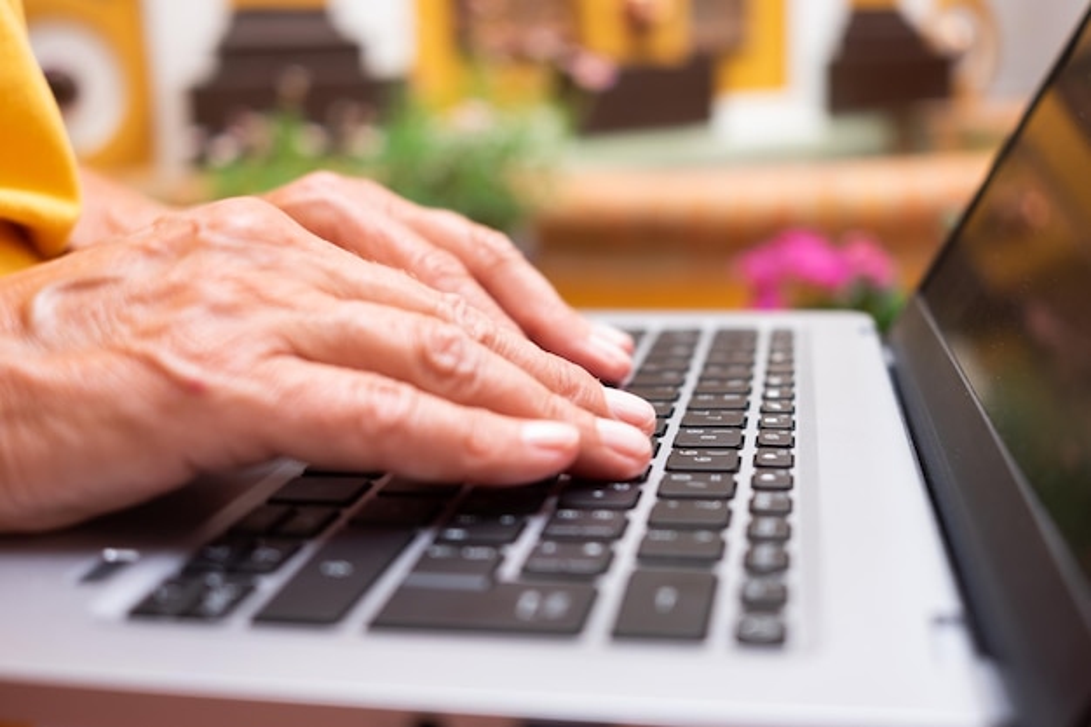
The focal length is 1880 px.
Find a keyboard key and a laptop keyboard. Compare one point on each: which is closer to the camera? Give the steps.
Keyboard key: pixel (492, 609), depth ≈ 31.6 cm
Laptop keyboard: pixel (544, 523), depth ≈ 34.9 cm
Compare the depths: 31.6 < 34.9
Closer to the camera: keyboard key
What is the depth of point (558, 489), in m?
0.369
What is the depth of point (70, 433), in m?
0.345
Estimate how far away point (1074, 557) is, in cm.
30.3
